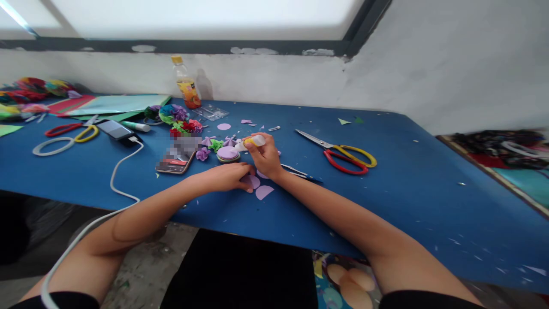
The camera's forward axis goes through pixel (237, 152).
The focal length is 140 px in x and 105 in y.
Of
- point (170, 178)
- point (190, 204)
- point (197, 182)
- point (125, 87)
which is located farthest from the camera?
point (125, 87)

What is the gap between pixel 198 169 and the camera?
0.35m

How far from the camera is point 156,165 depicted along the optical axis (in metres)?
0.34

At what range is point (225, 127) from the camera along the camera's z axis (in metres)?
0.46

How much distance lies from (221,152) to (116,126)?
1.154ft

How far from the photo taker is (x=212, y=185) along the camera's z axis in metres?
0.22

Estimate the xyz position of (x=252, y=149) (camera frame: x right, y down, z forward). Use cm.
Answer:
(3.0, -0.9, 27.1)

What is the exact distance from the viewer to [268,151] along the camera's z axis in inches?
10.67

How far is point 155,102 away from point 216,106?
0.27 metres

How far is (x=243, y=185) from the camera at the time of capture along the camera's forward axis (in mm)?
276

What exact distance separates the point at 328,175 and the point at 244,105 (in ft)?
1.48

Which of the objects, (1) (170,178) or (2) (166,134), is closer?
(1) (170,178)

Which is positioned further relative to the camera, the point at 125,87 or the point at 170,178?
the point at 125,87

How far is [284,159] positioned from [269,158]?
107mm

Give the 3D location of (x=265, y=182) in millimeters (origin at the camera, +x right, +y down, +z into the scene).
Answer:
(64, 89, 313)

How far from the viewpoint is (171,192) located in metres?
0.22

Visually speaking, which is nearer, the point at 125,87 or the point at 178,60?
the point at 178,60

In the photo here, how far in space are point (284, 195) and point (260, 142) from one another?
6.24 inches

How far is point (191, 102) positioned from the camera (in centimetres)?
52.8

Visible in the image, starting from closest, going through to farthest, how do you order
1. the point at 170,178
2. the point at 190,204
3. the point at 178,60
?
1. the point at 190,204
2. the point at 170,178
3. the point at 178,60

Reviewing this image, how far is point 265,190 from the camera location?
0.30 m

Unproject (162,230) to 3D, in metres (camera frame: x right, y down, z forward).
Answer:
(-0.506, 0.685, 0.917)

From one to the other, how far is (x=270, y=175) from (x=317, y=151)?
0.619 ft
